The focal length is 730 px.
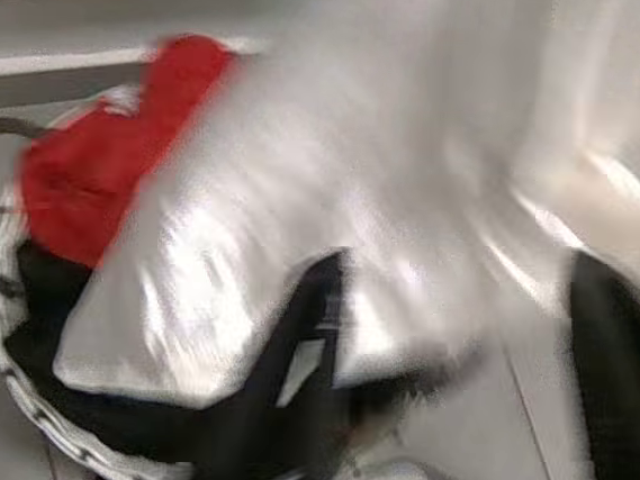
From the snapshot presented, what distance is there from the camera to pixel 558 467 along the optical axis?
1040 millimetres

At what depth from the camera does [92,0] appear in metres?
0.788

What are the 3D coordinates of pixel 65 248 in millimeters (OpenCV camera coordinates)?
(-197, 9, 593)

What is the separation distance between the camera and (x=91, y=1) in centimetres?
79.4

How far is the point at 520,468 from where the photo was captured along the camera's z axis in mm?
1023

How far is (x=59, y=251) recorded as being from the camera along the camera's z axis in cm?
59.3

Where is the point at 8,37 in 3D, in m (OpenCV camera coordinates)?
(-0.332, -0.216, 0.840)

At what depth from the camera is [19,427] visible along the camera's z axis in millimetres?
836

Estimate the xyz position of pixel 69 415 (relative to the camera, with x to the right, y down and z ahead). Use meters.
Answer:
(-0.191, 0.136, 0.571)

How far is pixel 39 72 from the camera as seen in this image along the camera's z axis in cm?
90.7

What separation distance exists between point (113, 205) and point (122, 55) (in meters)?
0.407

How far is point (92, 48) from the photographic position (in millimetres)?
901

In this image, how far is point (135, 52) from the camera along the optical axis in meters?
0.924
